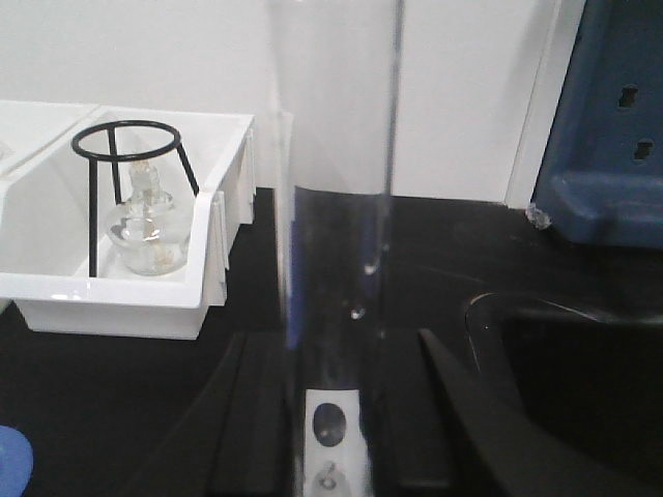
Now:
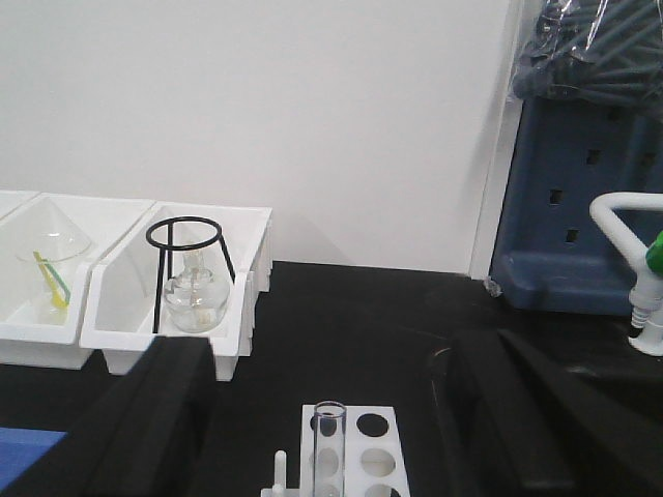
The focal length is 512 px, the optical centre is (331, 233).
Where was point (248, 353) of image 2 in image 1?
[221, 302]
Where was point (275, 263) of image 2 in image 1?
[260, 189]
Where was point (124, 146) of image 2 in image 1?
[59, 34]
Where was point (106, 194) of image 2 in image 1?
[42, 100]
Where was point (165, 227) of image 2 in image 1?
[103, 133]
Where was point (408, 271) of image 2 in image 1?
[429, 200]
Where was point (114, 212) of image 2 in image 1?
[47, 121]
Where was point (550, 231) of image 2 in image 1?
[617, 144]
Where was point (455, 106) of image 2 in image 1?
out of view
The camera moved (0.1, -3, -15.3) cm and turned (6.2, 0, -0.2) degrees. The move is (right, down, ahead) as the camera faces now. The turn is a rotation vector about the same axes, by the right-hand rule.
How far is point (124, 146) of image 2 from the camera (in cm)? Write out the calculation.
Match in image 1: (59, 34)
Lens distortion: small
With the camera's turn undone = (59, 34) rotated by (-6.2, 0, 0.2) degrees = (69, 95)
Shift in x = 69 − 124 = -55 px
Pixels from centre = 69 − 331 = -262 px
Depth = (focal length × move right − pixels from centre × move ahead) ÷ shift = (512 × 0.1 − (-262) × (-15.3)) ÷ (-55) = (51.2 − 4008.6) ÷ (-55) = -3957.4 ÷ (-55) = 72.0 cm
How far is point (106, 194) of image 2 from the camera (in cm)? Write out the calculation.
Match in image 1: (42, 100)
Lens distortion: small
With the camera's turn undone = (42, 100) rotated by (-6.2, 0, 0.2) degrees = (49, 157)
Shift in x = 49 − 106 = -57 px
Pixels from centre = 49 − 331 = -282 px
Depth = (focal length × move right − pixels from centre × move ahead) ÷ shift = (512 × 0.1 − (-282) × (-15.3)) ÷ (-57) = (51.2 − 4314.6) ÷ (-57) = -4263.4 ÷ (-57) = 74.8 cm
